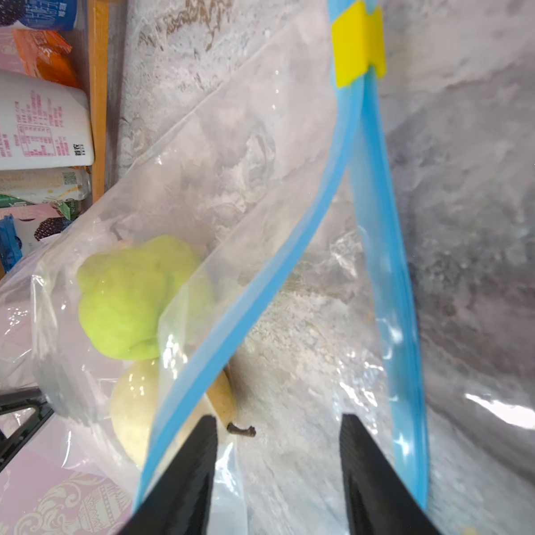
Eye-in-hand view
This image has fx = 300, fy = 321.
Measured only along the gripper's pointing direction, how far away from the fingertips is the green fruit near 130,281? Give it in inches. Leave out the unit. 3.0
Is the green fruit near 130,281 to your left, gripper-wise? yes
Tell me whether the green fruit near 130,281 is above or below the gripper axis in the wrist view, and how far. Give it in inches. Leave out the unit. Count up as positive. +0.3
